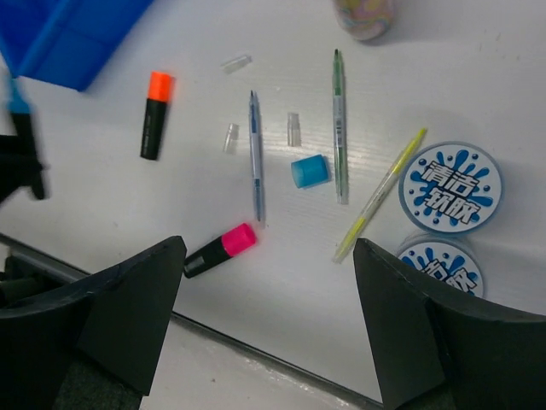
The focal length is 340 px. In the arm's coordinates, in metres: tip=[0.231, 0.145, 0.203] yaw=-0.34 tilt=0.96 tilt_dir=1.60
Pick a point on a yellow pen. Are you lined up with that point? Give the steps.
Yellow pen: at (391, 177)
Where the gripper would land, going straight down: (363, 223)
Gap right in the image ≈ 0.025 m
Gap up in the image ≈ 0.042 m
Image right, in the arm's axes = (cos(yaw), sin(yaw)) = (cos(-0.34), sin(-0.34)) = (0.943, -0.333)
Image up, in the arm's axes = (-sin(yaw), cos(yaw)) = (0.333, 0.943)
Move = gap right · image right + gap up · image up = 0.025 · (0.943, -0.333) + 0.042 · (0.333, 0.943) = (0.038, 0.031) m
Target = tip + move = (0.231, 0.145) + (0.038, 0.031) = (0.269, 0.176) m
Length of the move = √(0.038² + 0.031²) = 0.049 m
Lined up (within 0.02 m)? 0.049 ≥ 0.02, so no
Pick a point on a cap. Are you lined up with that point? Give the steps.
Cap: at (310, 171)
Where the gripper would land, going straight down: (363, 223)
Gap right in the image ≈ -0.049 m
Gap up in the image ≈ 0.048 m
Image right, in the arm's axes = (cos(yaw), sin(yaw)) = (cos(-0.34), sin(-0.34)) = (0.943, -0.333)
Image up, in the arm's axes = (-sin(yaw), cos(yaw)) = (0.333, 0.943)
Move = gap right · image right + gap up · image up = -0.049 · (0.943, -0.333) + 0.048 · (0.333, 0.943) = (-0.030, 0.062) m
Target = tip + move = (0.231, 0.145) + (-0.030, 0.062) = (0.201, 0.207) m
Length of the move = √((-0.030)² + 0.062²) = 0.069 m
Lined up (within 0.02 m)? 0.069 ≥ 0.02, so no
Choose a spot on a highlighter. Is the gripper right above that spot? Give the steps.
Highlighter: at (162, 81)
Where the gripper would land, going straight down: (363, 223)
Gap right in the image ≈ -0.233 m
Gap up in the image ≈ 0.161 m
Image right, in the arm's axes = (cos(yaw), sin(yaw)) = (cos(-0.34), sin(-0.34)) = (0.943, -0.333)
Image up, in the arm's axes = (-sin(yaw), cos(yaw)) = (0.333, 0.943)
Move = gap right · image right + gap up · image up = -0.233 · (0.943, -0.333) + 0.161 · (0.333, 0.943) = (-0.166, 0.229) m
Target = tip + move = (0.231, 0.145) + (-0.166, 0.229) = (0.065, 0.374) m
Length of the move = √((-0.166)² + 0.229²) = 0.283 m
Lined up (within 0.02 m)? 0.283 ≥ 0.02, so no
